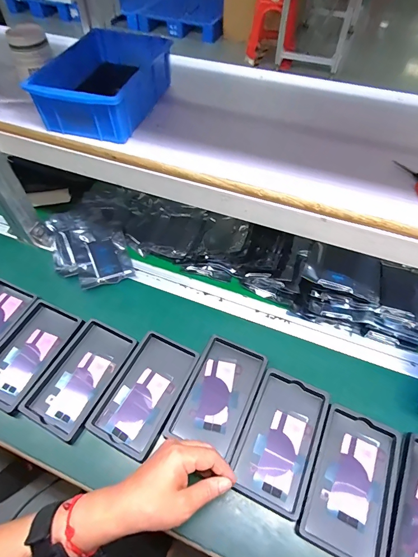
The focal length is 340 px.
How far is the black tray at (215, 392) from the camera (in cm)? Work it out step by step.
Edge pixels: (234, 344), (197, 441)
Real size ≈ 14.6 cm
Size in the image = √((234 − 197)² + (441 − 344)²) = 104 px
Distance = focal length × real size / size in the image = 340 × 14.6 / 104 = 47.7 cm
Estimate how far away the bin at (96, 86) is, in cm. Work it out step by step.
Edge pixels: (22, 83), (170, 83)
Real size ≈ 20.8 cm
Size in the image = 170 − 22 = 148 px
Distance = focal length × real size / size in the image = 340 × 20.8 / 148 = 47.8 cm
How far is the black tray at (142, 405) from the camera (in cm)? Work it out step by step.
Edge pixels: (176, 343), (114, 447)
Real size ≈ 17.2 cm
Size in the image = √((176 − 114)² + (447 − 343)²) = 121 px
Distance = focal length × real size / size in the image = 340 × 17.2 / 121 = 48.3 cm
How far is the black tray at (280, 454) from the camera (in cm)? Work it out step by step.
Edge pixels: (305, 384), (259, 503)
Real size ≈ 16.6 cm
Size in the image = √((305 − 259)² + (503 − 384)²) = 128 px
Distance = focal length × real size / size in the image = 340 × 16.6 / 128 = 44.1 cm
